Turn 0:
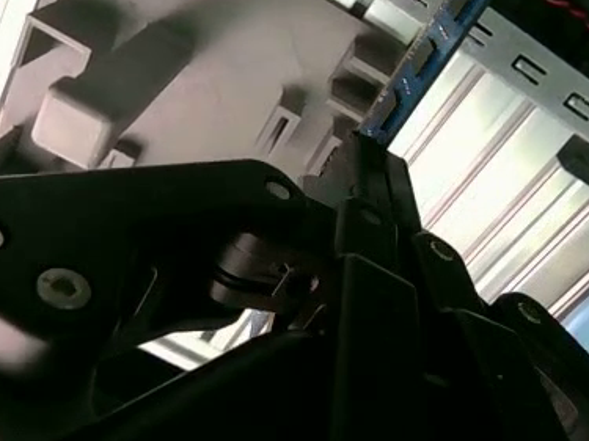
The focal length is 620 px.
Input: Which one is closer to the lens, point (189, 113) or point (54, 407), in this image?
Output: Point (54, 407).
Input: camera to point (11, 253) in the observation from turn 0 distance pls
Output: 7.6 centimetres.
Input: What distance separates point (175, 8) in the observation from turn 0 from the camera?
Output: 36.1 centimetres.
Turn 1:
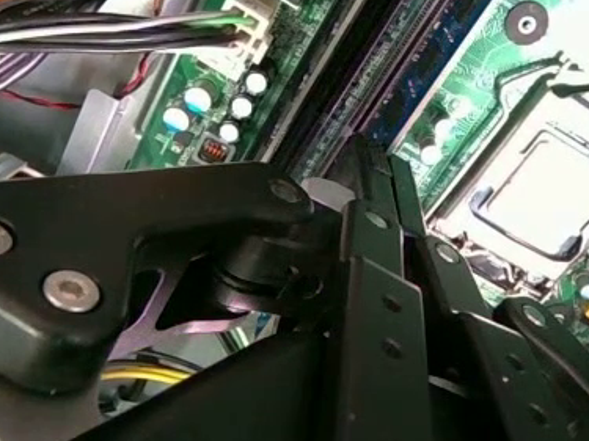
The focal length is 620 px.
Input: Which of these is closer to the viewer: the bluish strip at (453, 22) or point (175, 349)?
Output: The bluish strip at (453, 22).
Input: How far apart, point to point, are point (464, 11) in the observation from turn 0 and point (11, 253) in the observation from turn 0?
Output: 12.4 centimetres.
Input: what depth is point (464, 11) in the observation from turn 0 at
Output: 15.5 centimetres.
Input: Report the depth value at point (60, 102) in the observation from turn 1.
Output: 21.6 centimetres.
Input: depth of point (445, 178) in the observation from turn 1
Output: 19.5 centimetres.
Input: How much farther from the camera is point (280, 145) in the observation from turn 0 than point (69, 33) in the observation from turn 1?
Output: 23.9 centimetres.
